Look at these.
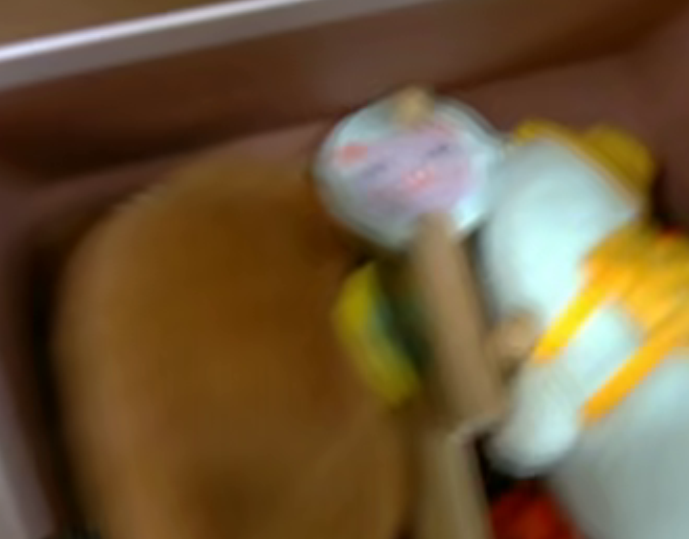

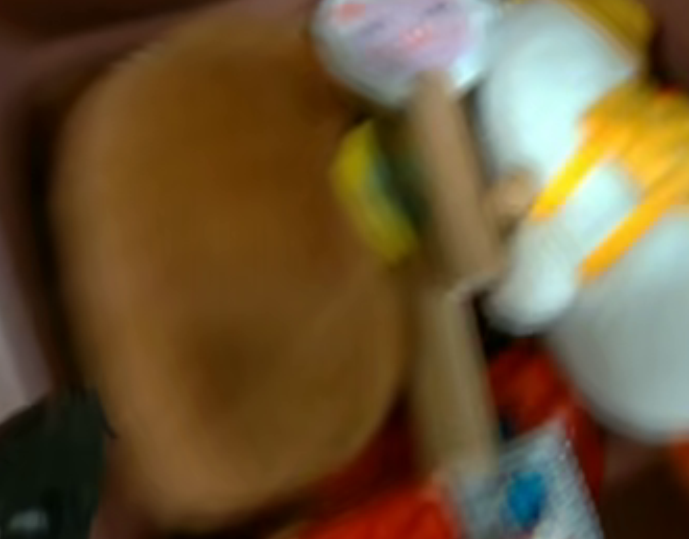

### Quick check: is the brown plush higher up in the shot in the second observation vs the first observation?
yes

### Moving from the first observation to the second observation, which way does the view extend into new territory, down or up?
down

